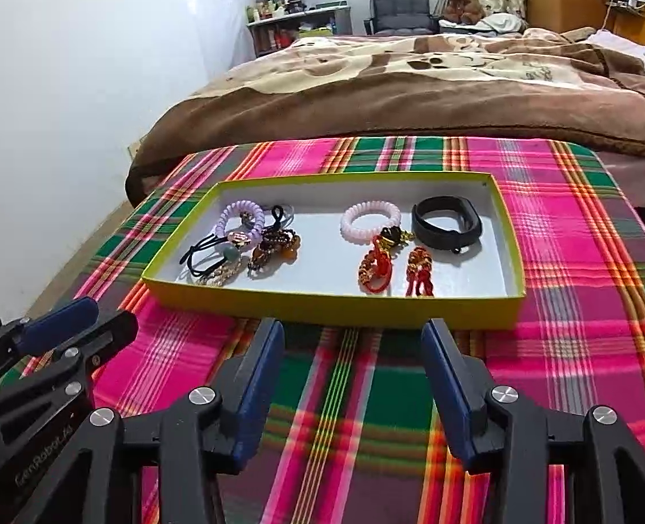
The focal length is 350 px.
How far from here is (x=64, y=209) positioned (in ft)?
3.892

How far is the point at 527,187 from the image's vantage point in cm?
31.2

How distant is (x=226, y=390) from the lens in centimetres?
8.5

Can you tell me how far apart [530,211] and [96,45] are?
5.901ft

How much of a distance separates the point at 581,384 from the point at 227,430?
0.198 meters

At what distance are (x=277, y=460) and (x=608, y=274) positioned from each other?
26.9 centimetres

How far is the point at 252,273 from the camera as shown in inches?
11.29

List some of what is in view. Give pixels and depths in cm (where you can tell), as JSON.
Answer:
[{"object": "shallow yellow-green box", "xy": [330, 305], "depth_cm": 21.7}, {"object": "pink coil tie", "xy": [371, 220]}, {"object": "black wristband", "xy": [447, 223]}]

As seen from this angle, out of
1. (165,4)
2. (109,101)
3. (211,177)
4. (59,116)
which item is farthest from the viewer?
(165,4)

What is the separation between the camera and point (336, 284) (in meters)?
0.262

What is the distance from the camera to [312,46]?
4.596 feet

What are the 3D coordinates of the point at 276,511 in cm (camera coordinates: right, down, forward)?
(-2.6, 12.9, 14.8)

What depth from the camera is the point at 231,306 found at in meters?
0.247

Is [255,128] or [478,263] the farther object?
[255,128]

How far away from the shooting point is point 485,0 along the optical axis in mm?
1924

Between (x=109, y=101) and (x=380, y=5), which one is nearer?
(x=109, y=101)

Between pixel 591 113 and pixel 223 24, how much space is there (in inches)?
93.31

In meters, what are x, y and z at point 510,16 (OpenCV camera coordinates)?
(1.369, -1.812, 1.856)
